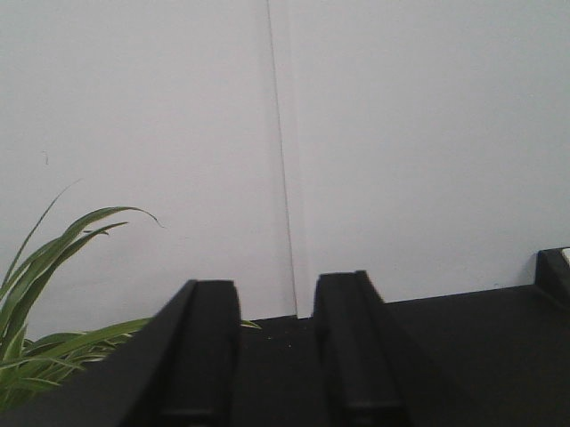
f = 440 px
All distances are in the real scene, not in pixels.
Prompt: Please estimate how far the spot at x=86, y=89 lies from the spot at x=266, y=184.
Response: It comes to 30.1 cm.

Prompt: Estimate how far from the lens the spot at x=86, y=89 is.
Response: Around 64.1 cm.

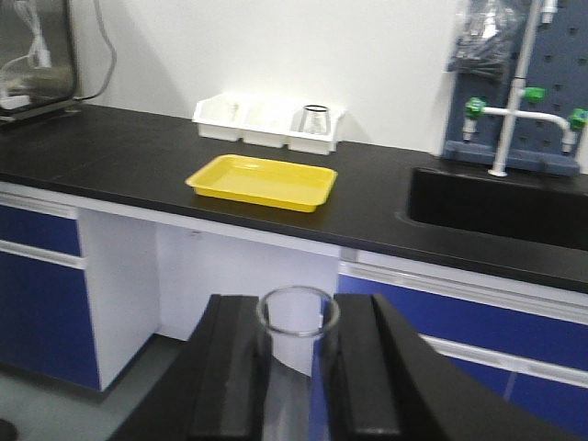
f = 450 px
Prompt: Please estimate how far the spot at x=510, y=371 lies from the spot at x=291, y=366.
Response: It comes to 104.3 cm.

Prompt: Estimate how far from the lens the spot at x=460, y=231 is.
Response: Around 98.7 cm.

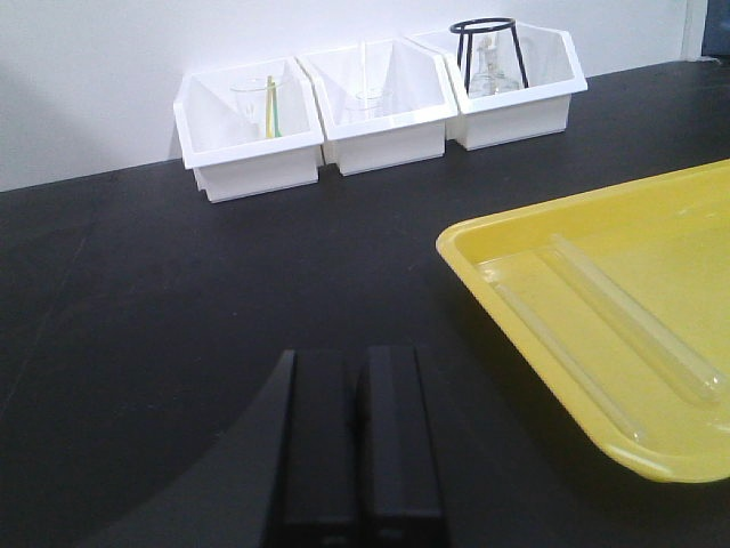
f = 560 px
Prompt: Please estimate how far the spot at x=107, y=32 lies from the spot at x=57, y=102.
Response: It comes to 11.7 cm.

Prompt: Estimate how far from the lens the spot at x=307, y=187 is.
Response: Around 65.5 cm.

